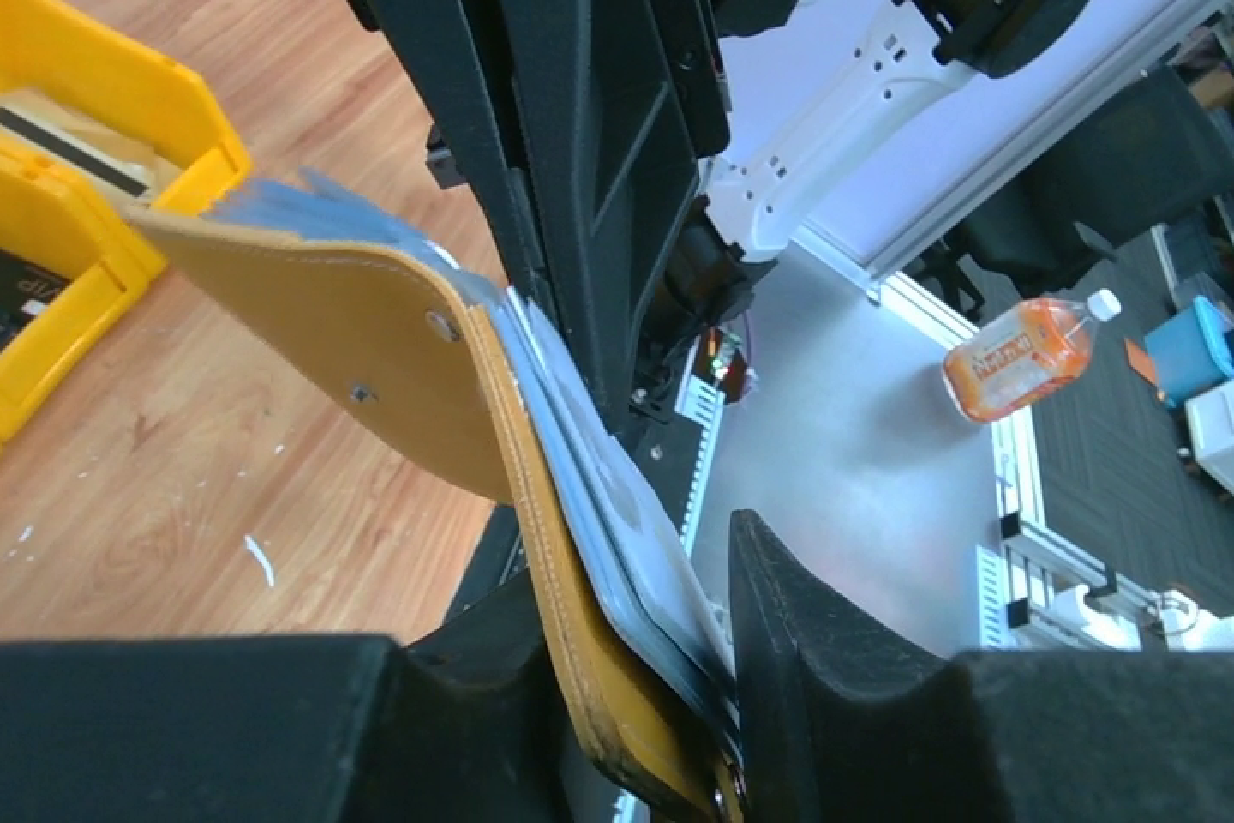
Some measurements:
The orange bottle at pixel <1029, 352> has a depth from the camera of 81.8cm.
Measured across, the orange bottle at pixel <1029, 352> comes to 10.1cm.
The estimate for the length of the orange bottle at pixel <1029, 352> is 20.0cm.
